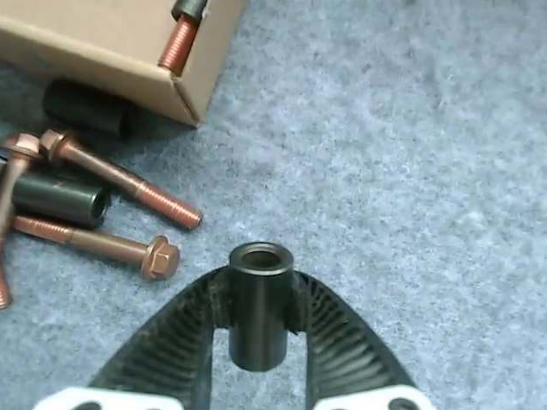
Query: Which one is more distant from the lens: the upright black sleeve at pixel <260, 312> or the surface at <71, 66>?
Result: the surface at <71, 66>
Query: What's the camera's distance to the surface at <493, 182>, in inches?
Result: 7.1 inches
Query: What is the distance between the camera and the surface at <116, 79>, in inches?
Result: 5.8 inches
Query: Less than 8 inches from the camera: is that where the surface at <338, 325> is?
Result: yep
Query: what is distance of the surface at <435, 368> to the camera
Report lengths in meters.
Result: 0.172 meters
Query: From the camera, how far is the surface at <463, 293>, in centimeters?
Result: 17.4 centimeters
